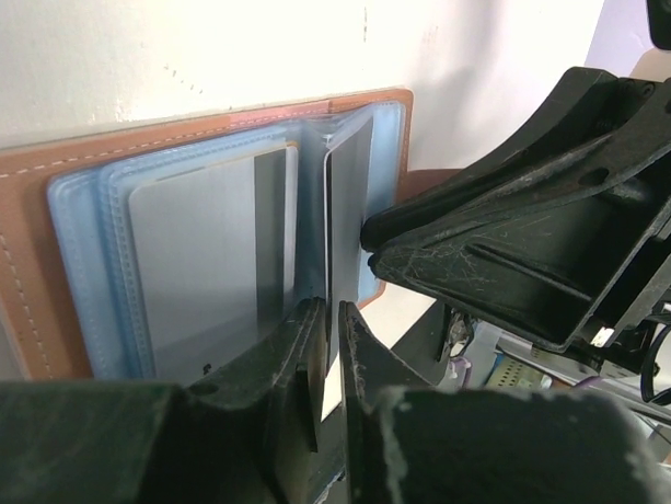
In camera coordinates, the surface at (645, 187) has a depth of 144 mm.
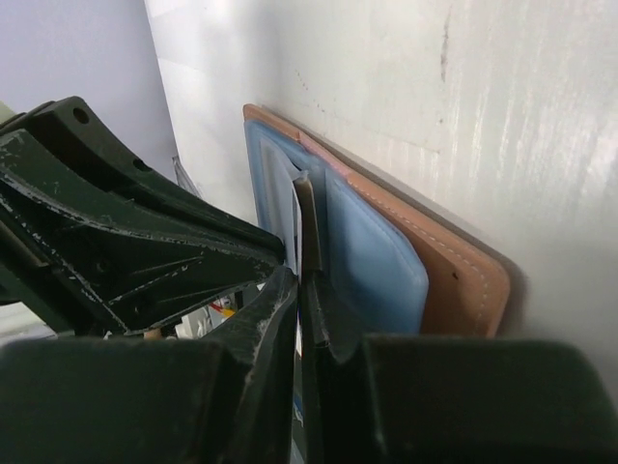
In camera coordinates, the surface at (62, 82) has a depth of 572 mm.
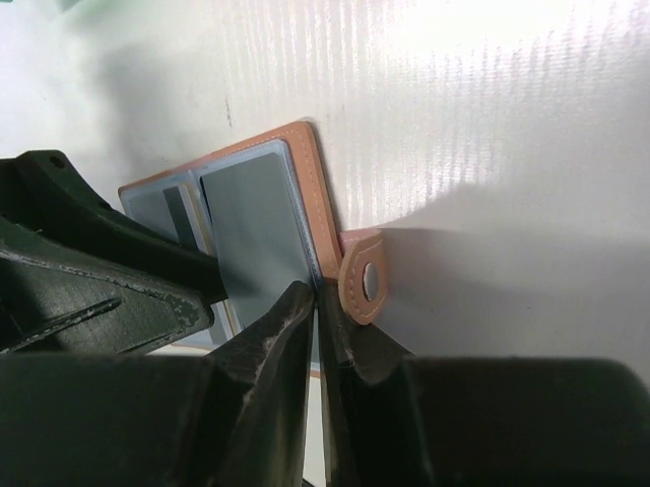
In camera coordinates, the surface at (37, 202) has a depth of 189 mm.
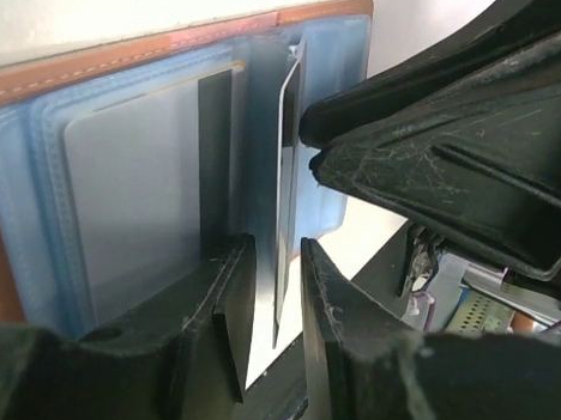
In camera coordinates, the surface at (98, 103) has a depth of 98 mm.
